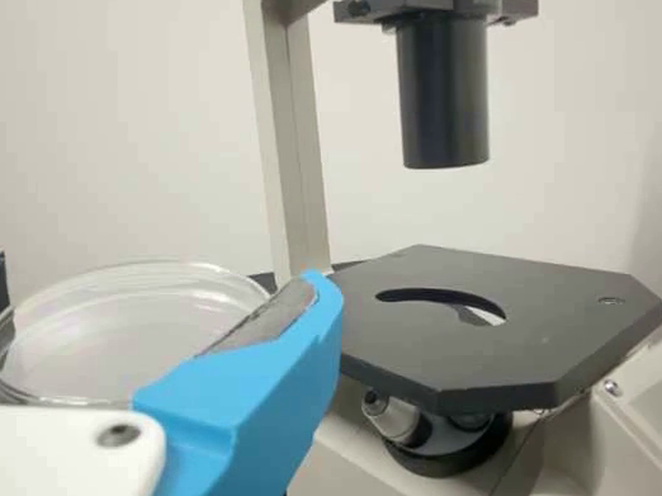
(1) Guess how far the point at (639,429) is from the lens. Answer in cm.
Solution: 23.8 centimeters or so.
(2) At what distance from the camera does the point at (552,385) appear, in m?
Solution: It's roughly 0.234 meters from the lens.
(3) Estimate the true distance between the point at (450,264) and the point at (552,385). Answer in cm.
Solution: Just about 18.5 centimeters.
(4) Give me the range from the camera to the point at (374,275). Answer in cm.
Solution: About 39.9 centimeters.
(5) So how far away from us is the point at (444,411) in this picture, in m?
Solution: The point at (444,411) sits about 0.237 meters away.
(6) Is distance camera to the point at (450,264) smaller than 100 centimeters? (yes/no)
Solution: Yes.
